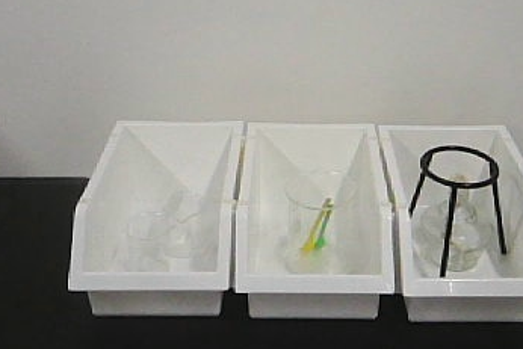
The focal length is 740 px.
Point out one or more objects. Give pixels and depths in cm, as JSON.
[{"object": "glass beaker in middle bin", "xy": [318, 237], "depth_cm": 81.8}, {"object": "small glassware in left bin", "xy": [157, 240], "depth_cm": 84.2}, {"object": "yellow plastic spatula", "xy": [309, 245], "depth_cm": 82.8}, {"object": "green plastic spatula", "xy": [321, 242], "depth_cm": 82.6}, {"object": "black metal tripod stand", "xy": [425, 174], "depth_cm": 89.9}, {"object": "glass flask in bin", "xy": [469, 231], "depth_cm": 85.6}]
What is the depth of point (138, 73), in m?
0.937
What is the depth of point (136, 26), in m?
0.910
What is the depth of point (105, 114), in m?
0.961
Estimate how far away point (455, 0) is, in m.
0.893
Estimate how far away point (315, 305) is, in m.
0.745
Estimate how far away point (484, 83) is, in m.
0.939
